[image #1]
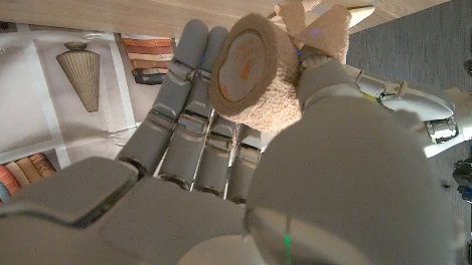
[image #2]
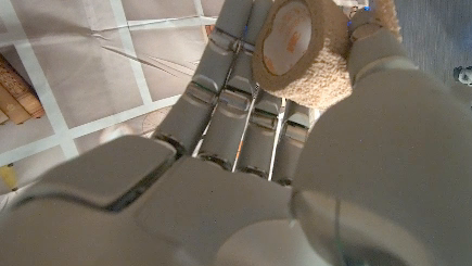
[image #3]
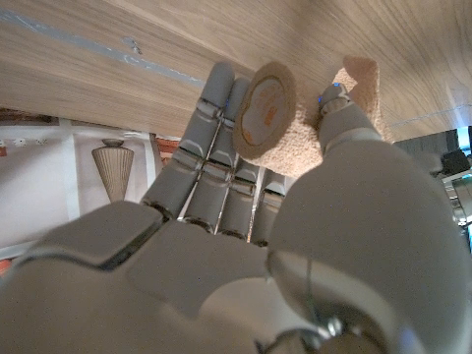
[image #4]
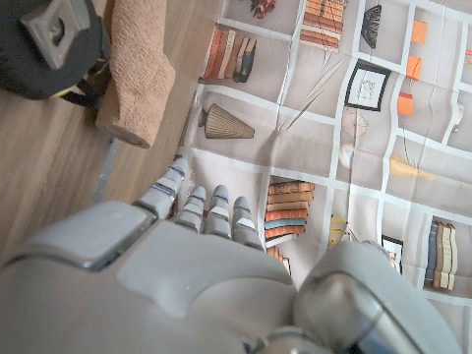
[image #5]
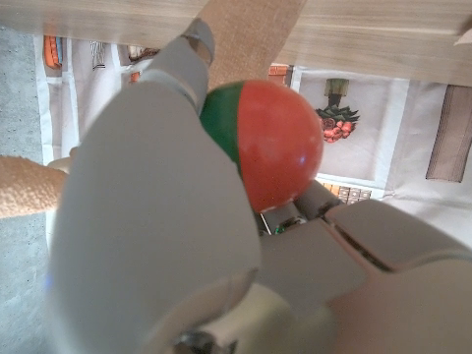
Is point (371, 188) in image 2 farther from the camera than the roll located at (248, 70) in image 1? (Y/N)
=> N
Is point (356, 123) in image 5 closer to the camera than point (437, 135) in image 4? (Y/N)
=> Y
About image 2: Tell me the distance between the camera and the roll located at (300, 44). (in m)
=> Approx. 0.098 metres
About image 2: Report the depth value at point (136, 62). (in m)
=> Approx. 0.519 metres
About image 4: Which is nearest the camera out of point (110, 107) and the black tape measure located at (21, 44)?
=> The black tape measure located at (21, 44)
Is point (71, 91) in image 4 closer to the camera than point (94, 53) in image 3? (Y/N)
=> Y
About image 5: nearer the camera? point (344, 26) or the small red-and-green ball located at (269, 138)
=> The small red-and-green ball located at (269, 138)
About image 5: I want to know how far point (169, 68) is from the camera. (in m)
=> Approx. 0.076 metres
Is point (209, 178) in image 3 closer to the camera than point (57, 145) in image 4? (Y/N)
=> Y
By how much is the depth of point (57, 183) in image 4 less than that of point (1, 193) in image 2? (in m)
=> 0.249 metres
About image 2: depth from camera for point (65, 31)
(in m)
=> Approx. 0.451 metres
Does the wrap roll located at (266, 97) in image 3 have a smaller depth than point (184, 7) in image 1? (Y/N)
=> Y
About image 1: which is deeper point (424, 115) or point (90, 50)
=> Point (90, 50)
